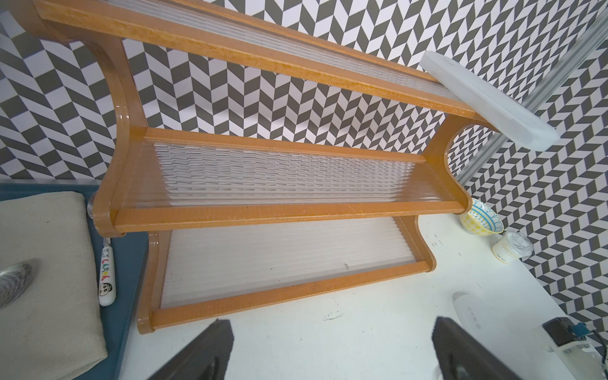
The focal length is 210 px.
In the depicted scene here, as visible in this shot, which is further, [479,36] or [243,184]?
[479,36]

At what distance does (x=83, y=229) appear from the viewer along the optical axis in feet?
0.991

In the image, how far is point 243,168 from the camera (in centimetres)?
27.9

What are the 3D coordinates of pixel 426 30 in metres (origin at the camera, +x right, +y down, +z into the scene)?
(0.188, -0.295, 0.387)

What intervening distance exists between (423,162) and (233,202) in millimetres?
384

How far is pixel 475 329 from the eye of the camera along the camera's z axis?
0.419 meters

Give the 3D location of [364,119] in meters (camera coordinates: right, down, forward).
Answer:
(0.098, -0.180, 0.486)

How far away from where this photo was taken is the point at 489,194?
2.426ft

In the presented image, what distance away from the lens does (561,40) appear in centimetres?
49.5

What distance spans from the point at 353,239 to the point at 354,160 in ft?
0.540

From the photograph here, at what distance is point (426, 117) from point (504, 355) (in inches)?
19.74

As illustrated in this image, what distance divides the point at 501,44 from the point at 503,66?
2.46 inches

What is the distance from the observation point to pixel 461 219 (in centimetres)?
62.0

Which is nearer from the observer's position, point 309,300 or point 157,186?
point 157,186

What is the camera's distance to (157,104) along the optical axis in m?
0.333

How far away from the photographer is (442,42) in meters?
0.412

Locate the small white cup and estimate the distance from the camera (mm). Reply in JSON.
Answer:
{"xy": [511, 252], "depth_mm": 545}

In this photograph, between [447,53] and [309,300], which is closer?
[309,300]

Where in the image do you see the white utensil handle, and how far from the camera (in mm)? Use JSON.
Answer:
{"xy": [107, 279], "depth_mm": 276}
